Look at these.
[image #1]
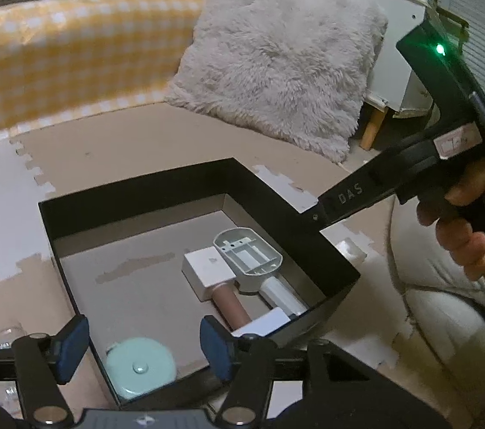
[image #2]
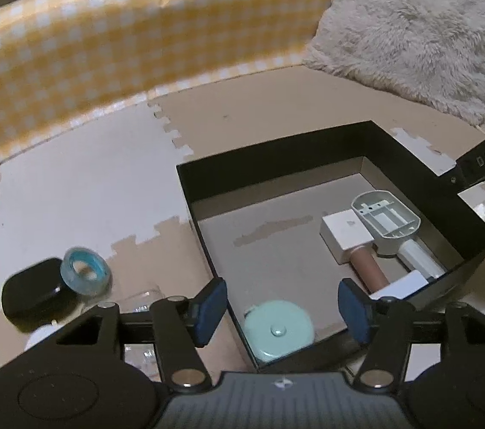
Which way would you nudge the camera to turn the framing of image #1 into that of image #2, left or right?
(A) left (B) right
A
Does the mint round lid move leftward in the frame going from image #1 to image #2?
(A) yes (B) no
B
